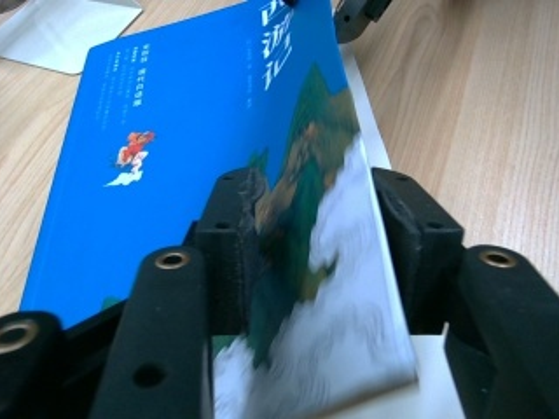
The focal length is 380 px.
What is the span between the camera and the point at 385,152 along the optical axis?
201 millimetres

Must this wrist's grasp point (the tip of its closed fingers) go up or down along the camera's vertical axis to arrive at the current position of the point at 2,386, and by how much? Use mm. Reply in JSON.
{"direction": "down", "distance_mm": 21}

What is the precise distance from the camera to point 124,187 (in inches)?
7.28

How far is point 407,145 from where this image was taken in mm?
202

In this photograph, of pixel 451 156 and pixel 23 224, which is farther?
pixel 23 224

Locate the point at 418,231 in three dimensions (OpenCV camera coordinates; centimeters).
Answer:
(2.8, 0.4, 7.5)

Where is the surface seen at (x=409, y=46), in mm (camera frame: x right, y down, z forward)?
(84, -105, 242)

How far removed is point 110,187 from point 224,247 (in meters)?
0.130

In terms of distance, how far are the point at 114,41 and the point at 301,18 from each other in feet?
0.455

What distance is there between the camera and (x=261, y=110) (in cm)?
17.6

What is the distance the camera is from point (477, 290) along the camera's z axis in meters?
0.066

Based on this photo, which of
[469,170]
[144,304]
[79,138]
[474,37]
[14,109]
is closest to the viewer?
[144,304]

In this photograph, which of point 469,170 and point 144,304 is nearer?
point 144,304

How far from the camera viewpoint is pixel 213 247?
0.261 feet

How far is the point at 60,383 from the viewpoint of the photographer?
0.062 meters

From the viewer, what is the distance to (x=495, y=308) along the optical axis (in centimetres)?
6.0

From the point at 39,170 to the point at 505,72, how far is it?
0.293 m

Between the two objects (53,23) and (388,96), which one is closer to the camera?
(388,96)

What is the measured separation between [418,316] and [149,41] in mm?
231

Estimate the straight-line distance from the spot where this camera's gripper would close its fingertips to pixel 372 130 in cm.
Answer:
11.7

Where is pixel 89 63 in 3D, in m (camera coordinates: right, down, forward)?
(-0.121, -0.093, 0.243)

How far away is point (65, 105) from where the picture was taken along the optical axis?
0.905 feet

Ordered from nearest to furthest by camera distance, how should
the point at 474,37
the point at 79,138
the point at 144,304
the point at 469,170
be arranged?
the point at 144,304
the point at 469,170
the point at 79,138
the point at 474,37

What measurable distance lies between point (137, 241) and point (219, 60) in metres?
0.109

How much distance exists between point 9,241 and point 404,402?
223 millimetres

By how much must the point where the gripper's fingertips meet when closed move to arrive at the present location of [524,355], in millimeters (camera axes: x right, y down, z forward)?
(22, 18, -60)

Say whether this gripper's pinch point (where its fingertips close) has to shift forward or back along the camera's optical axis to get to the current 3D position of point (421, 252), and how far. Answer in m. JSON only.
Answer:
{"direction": "back", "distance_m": 0.036}
